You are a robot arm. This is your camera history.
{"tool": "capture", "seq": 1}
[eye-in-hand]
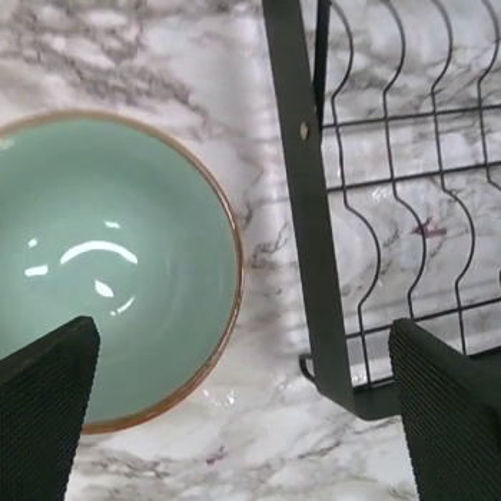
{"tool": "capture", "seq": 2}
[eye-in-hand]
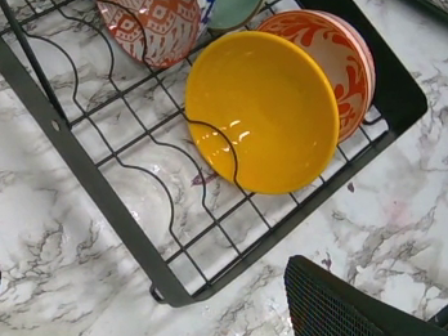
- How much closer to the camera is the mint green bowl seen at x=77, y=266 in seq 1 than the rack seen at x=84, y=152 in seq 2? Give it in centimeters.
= 9.2
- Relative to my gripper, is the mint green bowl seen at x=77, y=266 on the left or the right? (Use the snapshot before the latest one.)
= left
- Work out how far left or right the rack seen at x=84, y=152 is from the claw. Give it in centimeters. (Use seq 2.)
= 4.4 to the left
